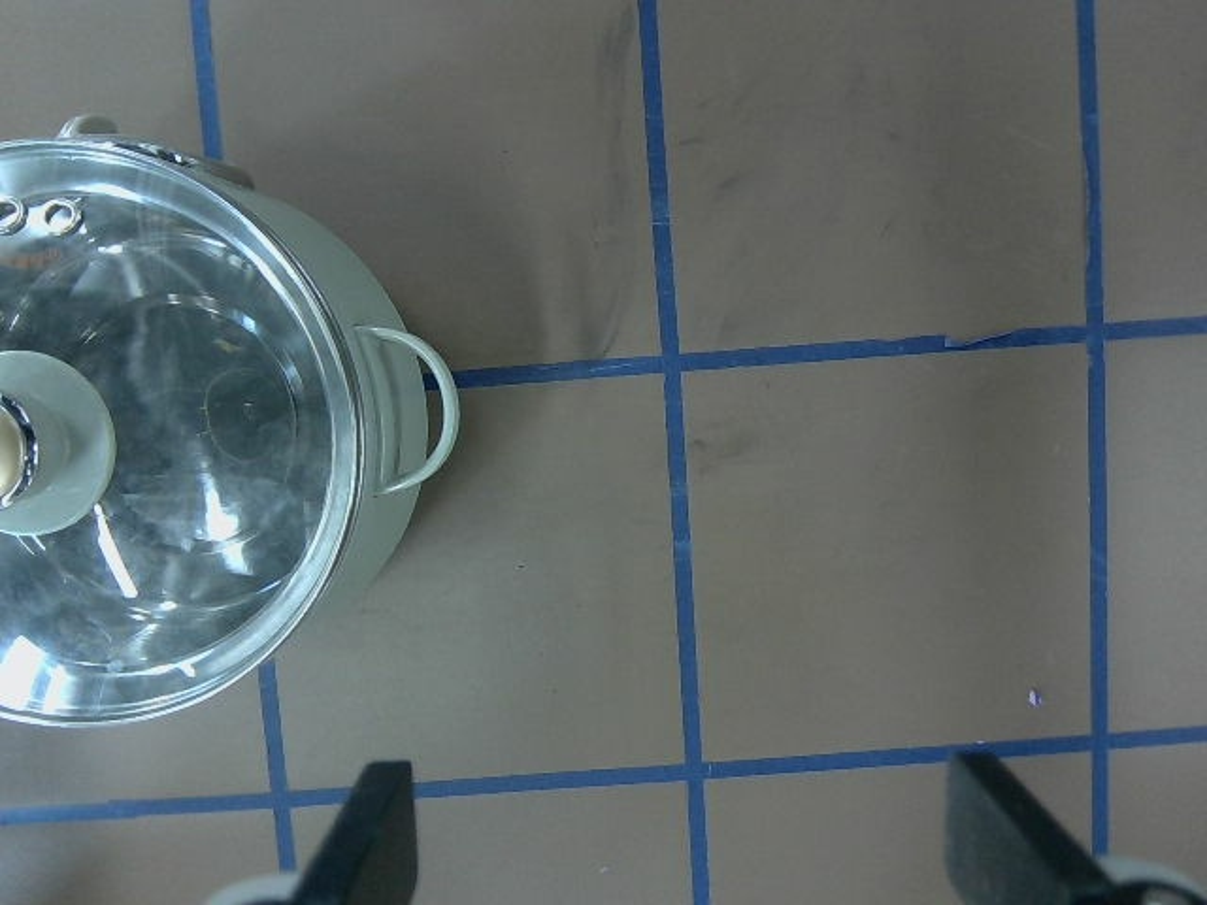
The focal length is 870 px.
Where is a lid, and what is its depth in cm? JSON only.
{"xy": [181, 434], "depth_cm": 36.7}
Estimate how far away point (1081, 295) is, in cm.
48.0
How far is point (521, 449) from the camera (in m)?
0.489
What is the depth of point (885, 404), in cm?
48.7
